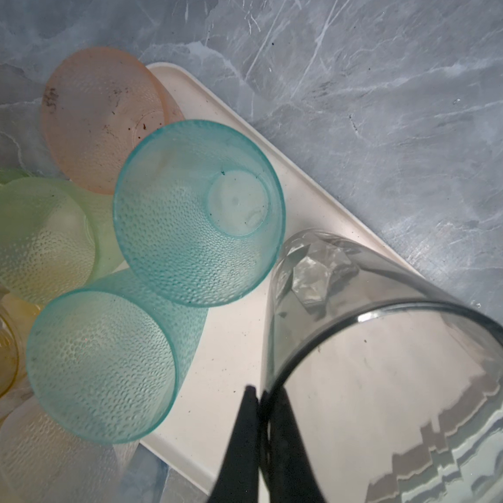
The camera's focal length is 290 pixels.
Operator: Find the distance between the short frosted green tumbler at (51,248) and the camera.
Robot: 17.8 centimetres
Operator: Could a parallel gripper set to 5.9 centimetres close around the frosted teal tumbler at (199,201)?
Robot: no
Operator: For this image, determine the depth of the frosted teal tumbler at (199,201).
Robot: 13.4 centimetres
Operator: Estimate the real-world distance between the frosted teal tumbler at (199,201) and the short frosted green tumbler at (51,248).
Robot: 11.1 centimetres
